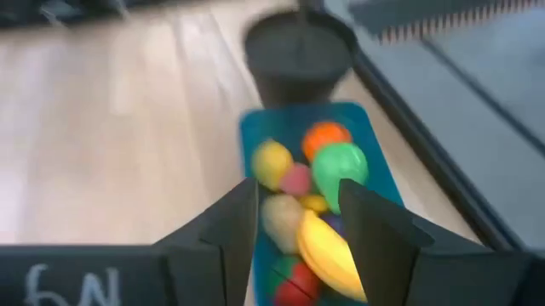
Exercise: find the lateral displacement from the fingertips to the teal tupperware at pixel 381,184.
Answer:
right by 8.8 cm
How far must the jaws travel forward to reach the level of the teal tupperware at pixel 381,184?
Answer:
around 12.6 cm
Is the plant pot at pixel 297,51 positioned less than 40 cm from the arm's fingertips? Yes or no?
Answer:
yes
